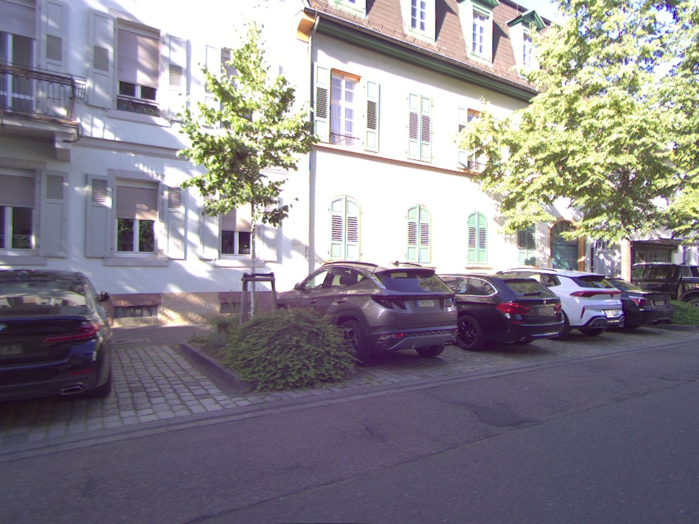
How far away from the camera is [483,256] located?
1784cm

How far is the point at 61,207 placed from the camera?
9662mm

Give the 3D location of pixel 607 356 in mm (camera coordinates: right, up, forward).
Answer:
(4639, -1629, 7966)

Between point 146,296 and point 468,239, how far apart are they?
12088mm

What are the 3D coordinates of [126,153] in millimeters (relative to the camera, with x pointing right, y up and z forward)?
(-5542, 2580, 10462)

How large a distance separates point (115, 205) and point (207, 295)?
3.18 metres

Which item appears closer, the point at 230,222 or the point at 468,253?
the point at 230,222

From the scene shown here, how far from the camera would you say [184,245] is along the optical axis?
11259 mm

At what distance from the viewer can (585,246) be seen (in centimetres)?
2207

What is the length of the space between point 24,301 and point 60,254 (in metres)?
6.71

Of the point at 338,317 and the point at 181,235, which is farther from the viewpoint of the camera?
the point at 181,235

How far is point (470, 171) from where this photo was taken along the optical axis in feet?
57.3

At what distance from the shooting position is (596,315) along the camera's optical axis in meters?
9.68

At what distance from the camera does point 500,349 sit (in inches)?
328

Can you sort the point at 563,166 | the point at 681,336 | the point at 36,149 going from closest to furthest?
the point at 36,149, the point at 681,336, the point at 563,166

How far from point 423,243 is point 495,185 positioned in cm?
312

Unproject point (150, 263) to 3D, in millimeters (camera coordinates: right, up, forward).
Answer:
(-5112, -39, 10772)

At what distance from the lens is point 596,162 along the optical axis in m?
12.5

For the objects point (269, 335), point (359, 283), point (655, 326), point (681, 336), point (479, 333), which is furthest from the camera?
point (655, 326)

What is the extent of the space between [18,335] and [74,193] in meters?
7.26

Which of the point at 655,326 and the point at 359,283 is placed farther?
the point at 655,326

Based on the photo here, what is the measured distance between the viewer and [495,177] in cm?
1561

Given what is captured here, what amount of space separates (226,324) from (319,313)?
1.82 meters
